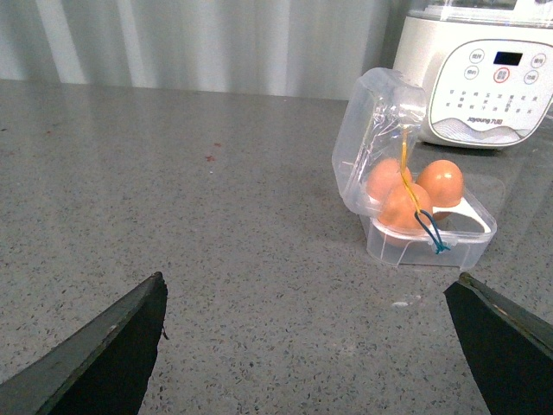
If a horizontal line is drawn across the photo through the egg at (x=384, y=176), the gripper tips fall below it.
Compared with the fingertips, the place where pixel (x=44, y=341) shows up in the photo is lower.
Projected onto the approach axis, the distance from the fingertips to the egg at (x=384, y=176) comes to 5.8 in.
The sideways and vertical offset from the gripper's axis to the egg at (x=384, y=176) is 2.7 in to the right and 1.2 in down.
